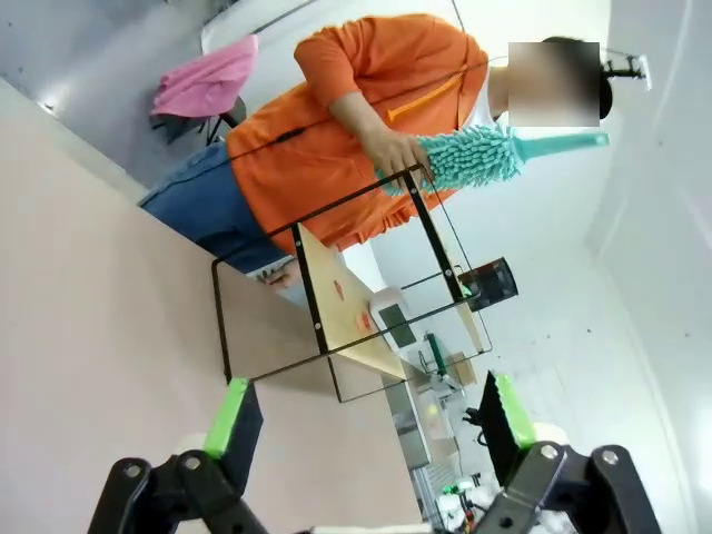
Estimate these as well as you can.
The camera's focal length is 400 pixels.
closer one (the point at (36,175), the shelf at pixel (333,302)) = point at (36,175)
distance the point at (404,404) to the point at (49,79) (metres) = 2.39
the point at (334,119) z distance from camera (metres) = 0.77
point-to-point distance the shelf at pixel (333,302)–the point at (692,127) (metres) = 2.02
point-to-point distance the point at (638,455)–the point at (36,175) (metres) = 4.20
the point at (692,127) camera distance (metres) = 1.40
